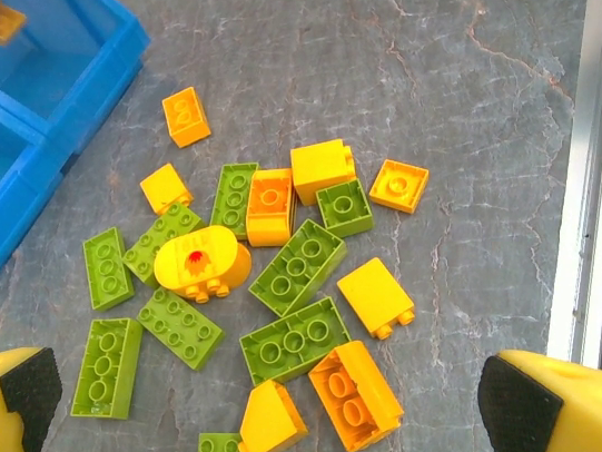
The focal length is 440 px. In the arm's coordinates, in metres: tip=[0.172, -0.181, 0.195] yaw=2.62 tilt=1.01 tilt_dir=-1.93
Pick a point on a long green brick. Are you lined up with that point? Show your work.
Long green brick: at (309, 256)
Spot straight below the gripper: (357, 425)
Error right in the image ≈ -0.020 m
Error up in the image ≈ 0.101 m
Image right, in the arm's axes = (cos(yaw), sin(yaw)) = (cos(2.62), sin(2.62)) = (-0.867, 0.498)
Image up, in the arm's axes = (-sin(yaw), cos(yaw)) = (-0.498, -0.867)
Move = error right × image right + error up × image up = -0.020 × (-0.867, 0.498) + 0.101 × (-0.498, -0.867) = (-0.033, -0.098) m
New position = tip + move = (0.172, -0.181) + (-0.033, -0.098) = (0.139, -0.279) m
Distance to move = √((-0.033)² + (-0.098)²) = 0.103 m
Lined up (within 0.02 m)? 0.103 ≥ 0.02, so no
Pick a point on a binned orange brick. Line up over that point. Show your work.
Binned orange brick: at (186, 119)
Spot straight below the gripper: (357, 425)
Error right in the image ≈ -0.126 m
Error up in the image ≈ 0.253 m
Image right, in the arm's axes = (cos(yaw), sin(yaw)) = (cos(2.62), sin(2.62)) = (-0.867, 0.498)
Image up, in the arm's axes = (-sin(yaw), cos(yaw)) = (-0.498, -0.867)
Move = error right × image right + error up × image up = -0.126 × (-0.867, 0.498) + 0.253 × (-0.498, -0.867) = (-0.017, -0.282) m
New position = tip + move = (0.172, -0.181) + (-0.017, -0.282) = (0.155, -0.463) m
Distance to move = √((-0.017)² + (-0.282)²) = 0.283 m
Lined up before the move (within 0.02 m)? 0.283 ≥ 0.02, so no
